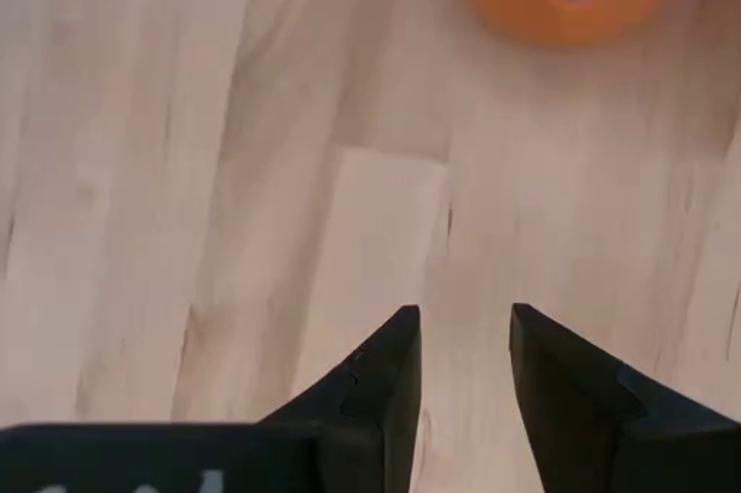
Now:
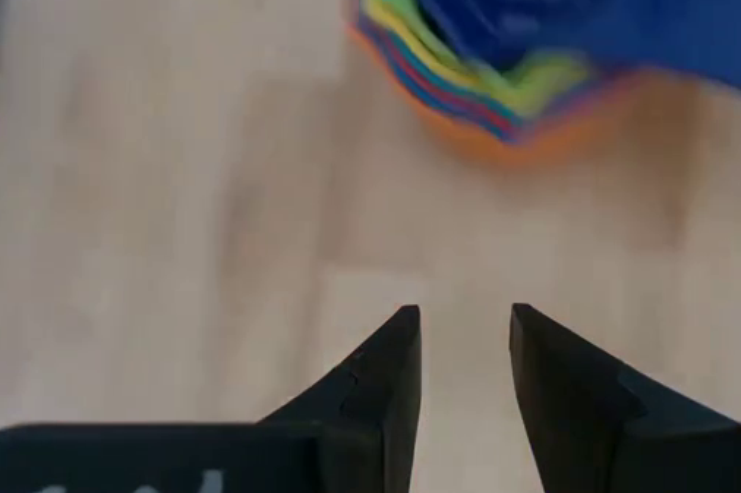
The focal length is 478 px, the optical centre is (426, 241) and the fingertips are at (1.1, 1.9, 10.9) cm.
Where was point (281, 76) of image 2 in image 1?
out of view
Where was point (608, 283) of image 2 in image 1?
[644, 200]
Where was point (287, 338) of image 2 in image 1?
[295, 231]
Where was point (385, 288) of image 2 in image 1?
[404, 182]
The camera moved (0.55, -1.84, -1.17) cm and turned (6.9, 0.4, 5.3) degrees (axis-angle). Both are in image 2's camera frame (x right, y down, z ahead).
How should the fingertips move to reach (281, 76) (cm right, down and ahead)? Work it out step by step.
Same point in image 1: out of view, so can't triangulate
Depth ~ 20.8 cm
Right of the camera = (x - centre x) * depth / focal length = (281 - 426) * 20.8 / 478 = -6.3 cm
Down from the camera = (y - centre y) * depth / focal length = (76 - 241) * 20.8 / 478 = -7.2 cm
From the fingertips = (right, down, depth) - fingertips = (-6.3, -7.2, 20.8) - (1.1, 1.9, 10.9) = (-7.4, -9.1, 9.9) cm
Is that point where the fingertips would close? no
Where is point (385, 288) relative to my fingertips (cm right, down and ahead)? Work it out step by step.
Same point in image 1: (404, 182)
Lens distortion: small
With the camera's turn undone = (404, 182) rotated by (-6.9, -0.4, -5.3) degrees = (398, 242)
Shift in y = 242 - 288 = -46 px
Pixels from centre = 242 - 241 = 1 px
Depth = (focal length * move down - pixels from centre * move ahead) / shift = (478 * (-1.84) - 1 * (-1.17)) / (-46) = (-879.52 - (-1.17)) / (-46) = -878.35 / (-46) = 19.1 cm
Right of the camera = (x - centre x) * depth / focal length = (385 - 426) * 19.1 / 478 = -1.6 cm
Down from the camera = (y - centre y) * depth / focal length = (288 - 241) * 19.1 / 478 = 1.9 cm
From the fingertips = (right, down, depth) - fingertips = (-1.6, 1.9, 19.1) - (1.1, 1.9, 10.9) = (-2.7, 0.0, 8.2) cm
Is that point where the fingertips would close? no
